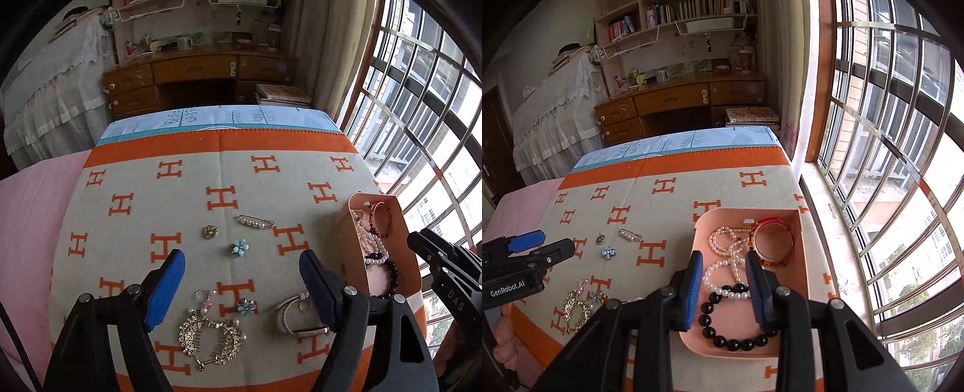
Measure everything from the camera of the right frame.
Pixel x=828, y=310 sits 2.4 inches from the camera.
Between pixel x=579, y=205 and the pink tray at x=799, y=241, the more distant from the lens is pixel x=579, y=205.
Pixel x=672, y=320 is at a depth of 2.6 inches.
